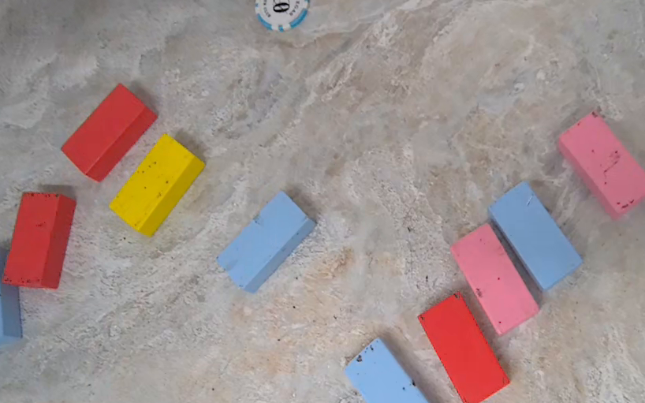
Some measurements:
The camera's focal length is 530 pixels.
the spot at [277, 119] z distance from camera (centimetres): 40.2
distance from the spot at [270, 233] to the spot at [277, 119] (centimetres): 8.3
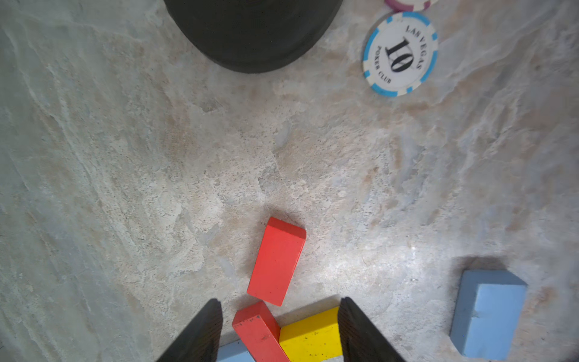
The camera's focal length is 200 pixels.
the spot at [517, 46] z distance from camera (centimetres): 10.6
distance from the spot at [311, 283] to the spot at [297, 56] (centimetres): 15.0
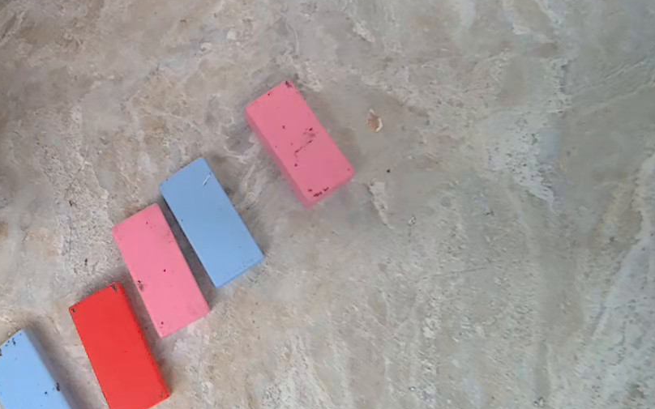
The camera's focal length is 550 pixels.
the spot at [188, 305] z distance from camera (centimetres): 27.1
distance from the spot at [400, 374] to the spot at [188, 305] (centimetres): 10.8
